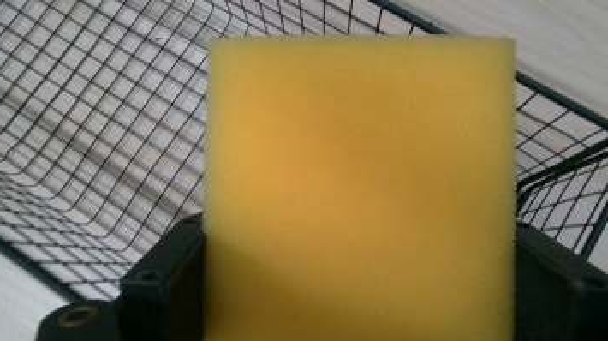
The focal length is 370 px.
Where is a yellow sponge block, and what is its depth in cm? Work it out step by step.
Pixel: (360, 167)
Edges: (204, 223), (512, 223)
Apparent size = 512 - 204 = 308 px
Real size ~ 6.3 cm
Distance from the camera = focal length * real size / apparent size = 370 * 6.3 / 308 = 7.6 cm
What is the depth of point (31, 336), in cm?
19.9
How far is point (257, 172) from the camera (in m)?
0.075
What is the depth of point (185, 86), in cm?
21.5
